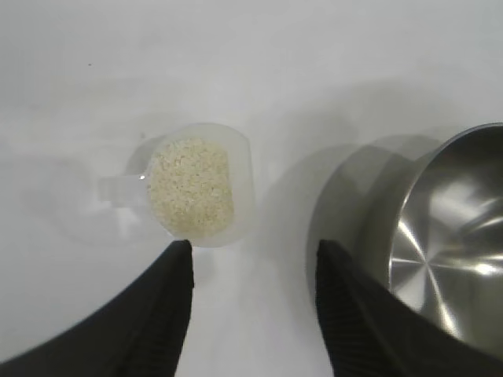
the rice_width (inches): 2.0
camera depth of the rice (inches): 9.5
